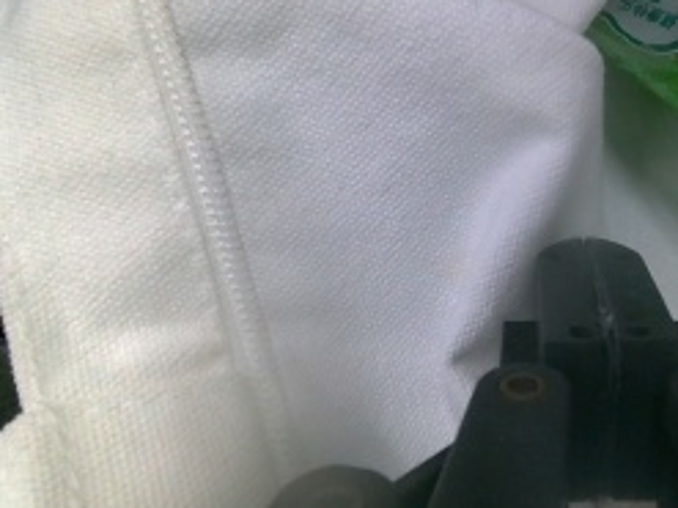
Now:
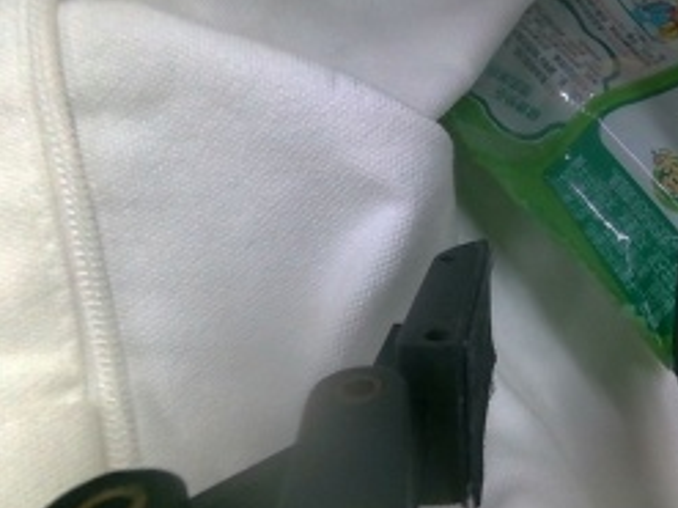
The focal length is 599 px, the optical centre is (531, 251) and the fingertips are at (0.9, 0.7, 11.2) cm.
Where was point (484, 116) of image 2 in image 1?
[613, 31]
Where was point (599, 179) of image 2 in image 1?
out of view
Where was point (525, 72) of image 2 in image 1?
out of view
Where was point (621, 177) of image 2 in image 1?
out of view
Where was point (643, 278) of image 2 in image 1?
out of view
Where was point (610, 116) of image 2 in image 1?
out of view
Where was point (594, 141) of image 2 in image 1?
out of view
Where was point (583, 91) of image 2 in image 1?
out of view
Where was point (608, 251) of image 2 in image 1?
out of view
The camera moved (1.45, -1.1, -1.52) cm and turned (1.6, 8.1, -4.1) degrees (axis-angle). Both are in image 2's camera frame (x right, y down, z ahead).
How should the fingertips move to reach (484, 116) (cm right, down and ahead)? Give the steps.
Match in image 1: (613, 31)
Lens distortion: small
With the camera's turn undone = (613, 31) rotated by (-1.6, -8.1, 4.1) degrees = (542, 55)
Disparity in y = 55 − 116 = -61 px
Pixels from centre = 55 − 251 = -196 px
Depth = (focal length × move down − pixels from centre × move ahead) / disparity = (599 × (-1.1) − (-196) × (-1.52)) / (-61) = (-658.9 − 297.92) / (-61) = -956.82 / (-61) = 15.7 cm
Right of the camera = (x − centre x) × depth / focal length = (484 − 531) × 15.7 / 599 = -1.2 cm
Down from the camera = (y − centre y) × depth / focal length = (116 − 251) × 15.7 / 599 = -3.5 cm
Offset = (right, down, depth) − fingertips = (-1.2, -3.5, 15.7) − (0.9, 0.7, 11.2) = (-2.1, -4.2, 4.5) cm
Between the fingers? no
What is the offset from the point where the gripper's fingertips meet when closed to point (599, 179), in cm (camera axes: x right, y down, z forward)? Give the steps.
Match in image 1: out of view, so can't triangulate
Depth ≈ 14.1 cm
Right of the camera = (x − centre x) × depth / focal length = (599 − 531) × 14.1 / 599 = 1.6 cm
Down from the camera = (y − centre y) × depth / focal length = (179 − 251) × 14.1 / 599 = -1.7 cm
Offset = (right, down, depth) − fingertips = (1.6, -1.7, 14.1) − (0.9, 0.7, 11.2) = (0.7, -2.4, 2.9) cm
Between the fingers? no
